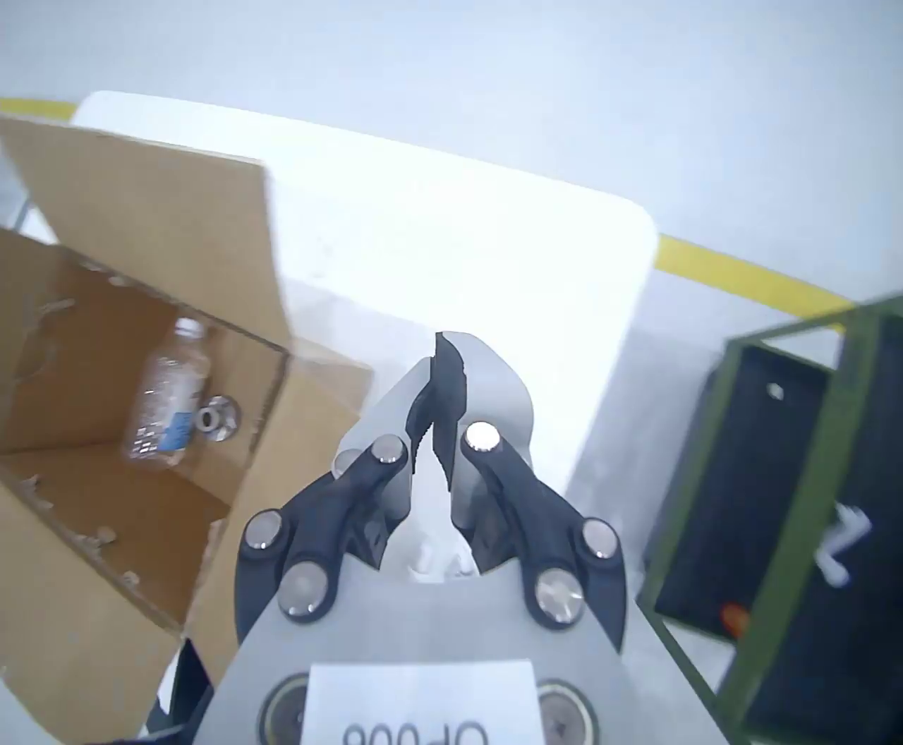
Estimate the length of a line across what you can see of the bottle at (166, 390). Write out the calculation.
True span ≈ 7.3 cm
Edges: (142, 383), (198, 400)
Span in the image = sqrt((198 - 142)^2 + (400 - 383)^2) = 59 px
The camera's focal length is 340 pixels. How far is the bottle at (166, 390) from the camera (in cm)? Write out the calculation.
Distance from the camera = focal length * true span / span in the image = 340 * 7.3 / 59 = 42.1 cm
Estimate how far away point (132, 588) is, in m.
0.261
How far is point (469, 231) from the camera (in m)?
0.386
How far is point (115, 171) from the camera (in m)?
0.192
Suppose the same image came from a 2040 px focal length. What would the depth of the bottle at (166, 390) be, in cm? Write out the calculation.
Distance from the camera = focal length * true span / span in the image = 2040 * 7.3 / 59 = 252.4 cm
